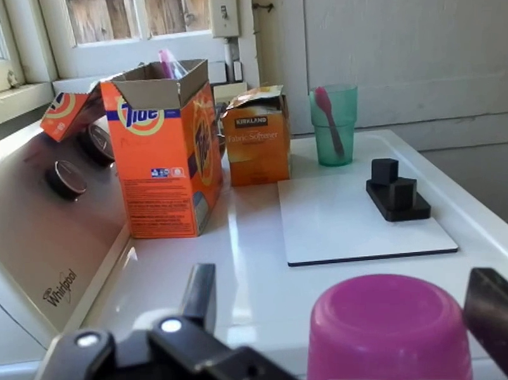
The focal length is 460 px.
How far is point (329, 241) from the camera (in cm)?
59.0
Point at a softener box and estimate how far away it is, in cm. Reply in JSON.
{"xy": [257, 155], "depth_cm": 80.8}
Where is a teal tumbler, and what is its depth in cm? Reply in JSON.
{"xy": [346, 129], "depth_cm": 86.1}
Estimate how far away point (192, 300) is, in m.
0.129
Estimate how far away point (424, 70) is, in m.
1.219
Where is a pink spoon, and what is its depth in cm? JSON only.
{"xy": [323, 102], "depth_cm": 83.5}
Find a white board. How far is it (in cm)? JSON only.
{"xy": [323, 224], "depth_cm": 63.8}
